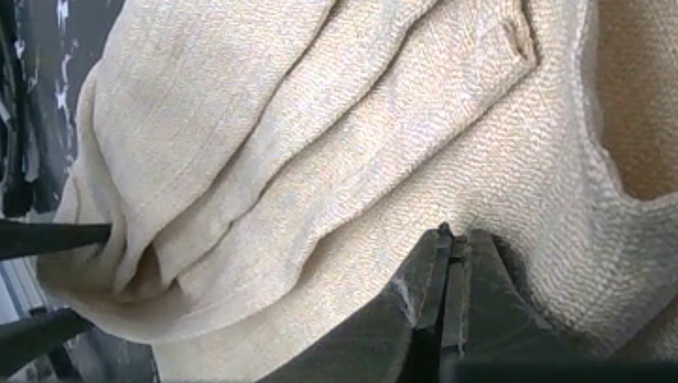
Between the point at [493, 352] and the point at [62, 76], the one closer to the camera is the point at [493, 352].
The point at [626, 179] has a depth from the camera of 11.1cm.
Checking the point at [369, 169] against the point at [64, 134], the one with less depth is the point at [369, 169].
The distance between the lens and the point at [295, 122] is 18.4cm.
The estimated depth of the point at [92, 222] from the camera is 28.7cm.
